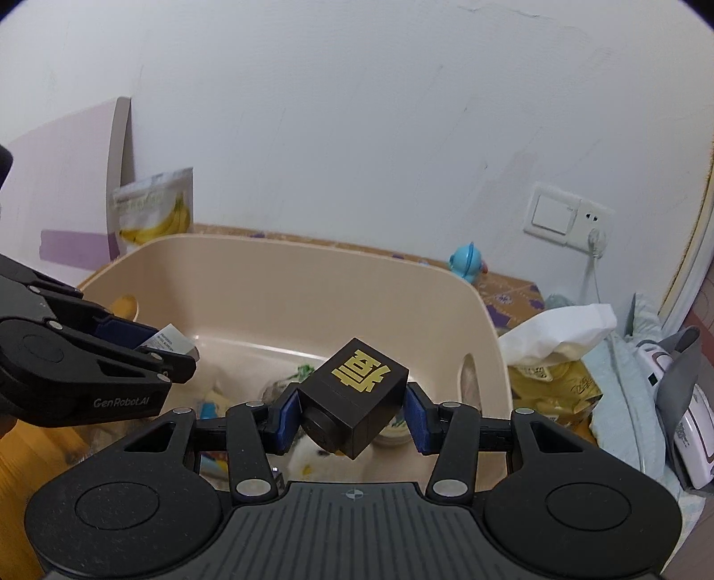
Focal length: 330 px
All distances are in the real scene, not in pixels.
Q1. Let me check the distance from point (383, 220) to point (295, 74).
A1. 29.0 cm.

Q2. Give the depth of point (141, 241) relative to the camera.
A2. 37.6 cm.

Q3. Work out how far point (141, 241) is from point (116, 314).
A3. 18.8 cm.

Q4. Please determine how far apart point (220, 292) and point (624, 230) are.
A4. 64.9 cm.

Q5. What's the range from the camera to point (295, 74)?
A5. 42.8 cm.

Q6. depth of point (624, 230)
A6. 44.4 cm.

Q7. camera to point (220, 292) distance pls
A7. 30.6 cm.

